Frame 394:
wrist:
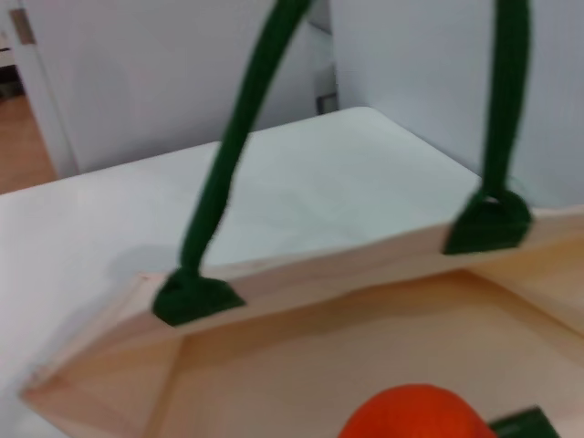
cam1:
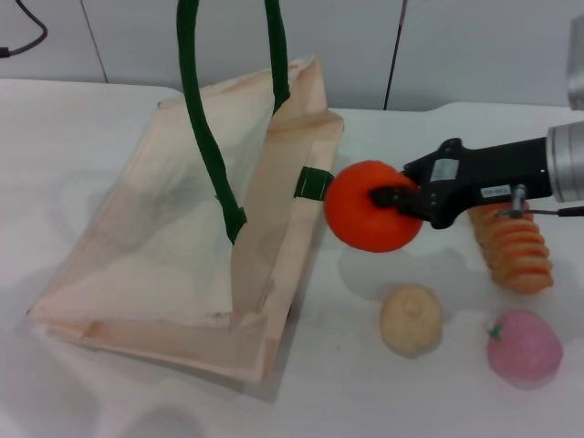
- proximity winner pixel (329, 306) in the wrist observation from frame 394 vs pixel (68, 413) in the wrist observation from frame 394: pixel (68, 413) in the wrist observation from frame 394
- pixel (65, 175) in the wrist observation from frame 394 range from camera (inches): 31.9
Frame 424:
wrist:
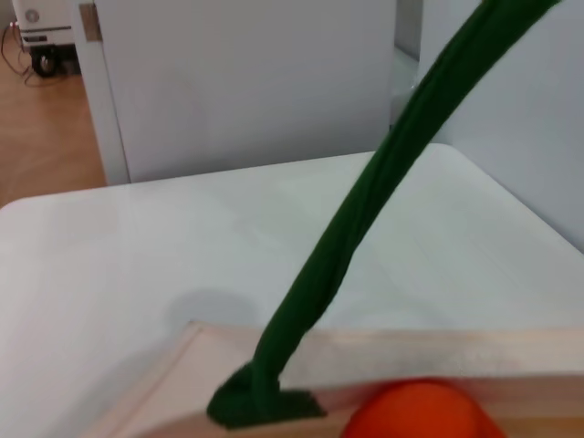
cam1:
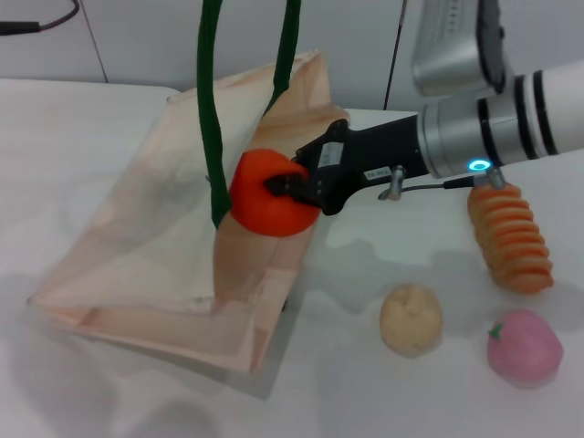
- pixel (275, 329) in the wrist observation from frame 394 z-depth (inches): 17.6
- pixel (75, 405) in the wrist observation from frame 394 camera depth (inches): 15.1
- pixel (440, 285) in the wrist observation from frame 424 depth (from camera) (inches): 19.1
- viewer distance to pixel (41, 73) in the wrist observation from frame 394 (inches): 28.5
